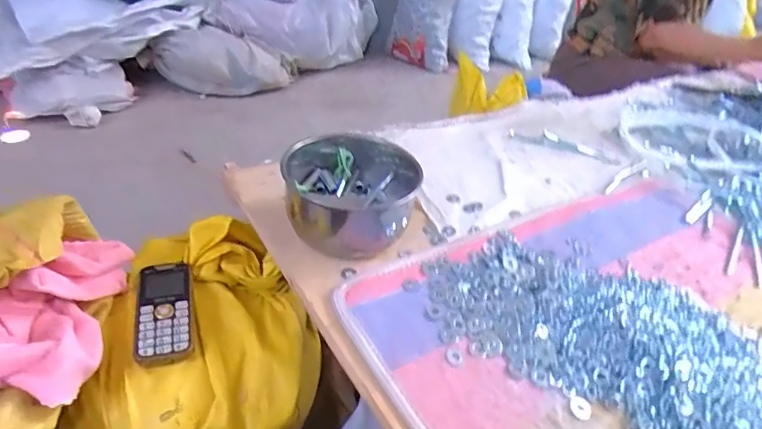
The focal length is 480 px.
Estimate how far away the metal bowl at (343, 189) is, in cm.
59.7
